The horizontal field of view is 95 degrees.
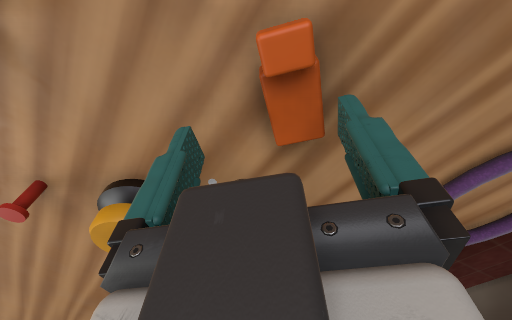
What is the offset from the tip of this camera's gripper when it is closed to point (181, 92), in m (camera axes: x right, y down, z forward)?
(-0.061, -0.029, 0.016)

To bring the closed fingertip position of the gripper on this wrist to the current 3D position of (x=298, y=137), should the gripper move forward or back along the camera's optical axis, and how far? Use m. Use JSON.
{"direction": "forward", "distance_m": 0.020}

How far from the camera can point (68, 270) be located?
1.191ft

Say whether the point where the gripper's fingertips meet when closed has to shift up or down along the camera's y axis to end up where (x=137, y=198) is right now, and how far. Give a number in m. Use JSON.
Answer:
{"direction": "down", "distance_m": 0.038}

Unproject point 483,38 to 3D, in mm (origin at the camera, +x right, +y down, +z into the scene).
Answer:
(144, -77, 148)

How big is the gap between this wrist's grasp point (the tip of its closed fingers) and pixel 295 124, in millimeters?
26

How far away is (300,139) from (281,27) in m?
0.080

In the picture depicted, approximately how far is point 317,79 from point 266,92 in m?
0.033

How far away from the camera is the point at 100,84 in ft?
0.554

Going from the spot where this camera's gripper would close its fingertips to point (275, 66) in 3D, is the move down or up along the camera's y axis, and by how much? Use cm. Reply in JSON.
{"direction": "up", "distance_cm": 3.2}

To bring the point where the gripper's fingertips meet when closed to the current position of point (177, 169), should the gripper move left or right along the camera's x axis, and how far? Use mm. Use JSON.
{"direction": "left", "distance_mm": 47}

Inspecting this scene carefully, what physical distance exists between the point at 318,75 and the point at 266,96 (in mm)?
35

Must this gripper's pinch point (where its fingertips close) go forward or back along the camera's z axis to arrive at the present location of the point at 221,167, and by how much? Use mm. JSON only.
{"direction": "forward", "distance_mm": 64}

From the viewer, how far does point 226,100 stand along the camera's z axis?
177mm

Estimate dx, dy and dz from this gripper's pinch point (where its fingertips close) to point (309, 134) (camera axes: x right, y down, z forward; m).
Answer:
(0.034, 0.001, 0.018)

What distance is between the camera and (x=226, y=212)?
0.167 feet

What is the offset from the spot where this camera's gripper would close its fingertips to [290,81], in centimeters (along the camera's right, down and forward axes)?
(1.6, -2.9, -0.8)

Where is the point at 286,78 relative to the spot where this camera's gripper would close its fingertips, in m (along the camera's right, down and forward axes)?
(0.013, -0.031, -0.010)

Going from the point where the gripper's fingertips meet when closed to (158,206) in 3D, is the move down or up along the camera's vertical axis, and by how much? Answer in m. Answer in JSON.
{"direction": "down", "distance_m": 0.041}

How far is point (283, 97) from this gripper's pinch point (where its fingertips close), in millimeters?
25
